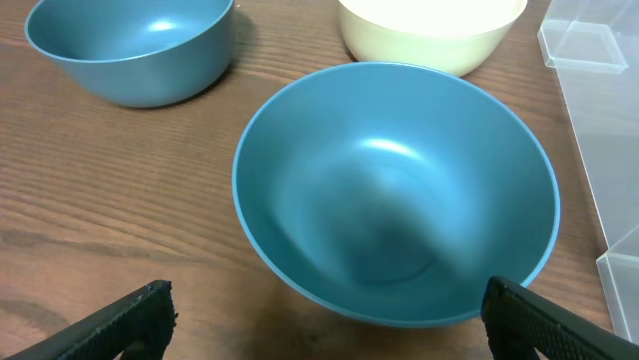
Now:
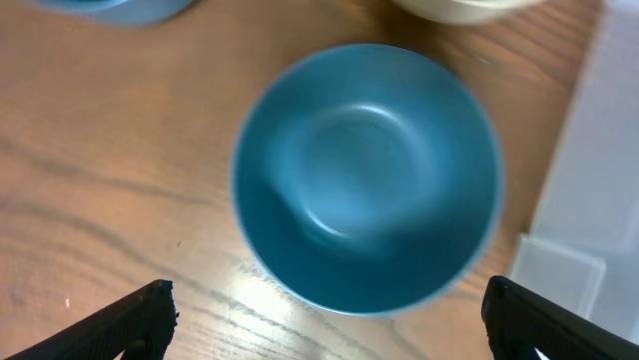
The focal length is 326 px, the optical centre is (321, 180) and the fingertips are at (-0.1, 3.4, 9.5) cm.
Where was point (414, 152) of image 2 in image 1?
[434, 181]
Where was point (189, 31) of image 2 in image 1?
[198, 110]
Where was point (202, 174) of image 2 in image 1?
[195, 229]
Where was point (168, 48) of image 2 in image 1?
[175, 124]
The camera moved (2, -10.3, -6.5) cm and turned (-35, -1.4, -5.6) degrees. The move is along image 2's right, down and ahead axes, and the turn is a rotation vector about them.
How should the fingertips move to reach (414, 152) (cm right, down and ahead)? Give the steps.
Match in image 1: (434, 181)
Lens distortion: small
Corrected for the turn = (434, 181) rotated by (35, 1.4, 5.6) degrees = (478, -32)
Parallax in y = -32 − 152 = -184 px
Pixels from centre = -32 − 180 = -212 px
Depth = (focal length × move down − pixels from centre × move ahead) ÷ parallax = (326 × (-10.3) − (-212) × (-6.5)) ÷ (-184) = (-3357.8 − 1378) ÷ (-184) = -4735.8 ÷ (-184) = 25.7 cm
Right of the camera = (x − centre x) × depth ÷ focal length = (414 − 321) × 25.7 ÷ 326 = 7.3 cm
Down from the camera = (y − centre y) × depth ÷ focal length = (152 − 180) × 25.7 ÷ 326 = -2.2 cm
From the fingertips = (right, down, depth) − fingertips = (7.3, -2.2, 25.7) − (-0.1, 3.4, 9.5) = (7.4, -5.6, 16.2) cm
Would the fingertips close on that exact spot? no
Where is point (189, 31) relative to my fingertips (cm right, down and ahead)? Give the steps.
Match in image 1: (198, 110)
Lens distortion: small
Corrected for the turn = (198, 110) rotated by (35, 1.4, 5.6) degrees = (177, -188)
Parallax in y = -188 − 31 = -219 px
Pixels from centre = -188 − 180 = -368 px
Depth = (focal length × move down − pixels from centre × move ahead) ÷ parallax = (326 × (-10.3) − (-368) × (-6.5)) ÷ (-219) = (-3357.8 − 2392) ÷ (-219) = -5749.8 ÷ (-219) = 26.3 cm
Right of the camera ≈ -10.8 cm
Down from the camera ≈ -12.1 cm
From the fingertips = (right, down, depth) − fingertips = (-10.8, -12.1, 26.3) − (-0.1, 3.4, 9.5) = (-10.7, -15.5, 16.8) cm
Would the fingertips close on that exact spot? no
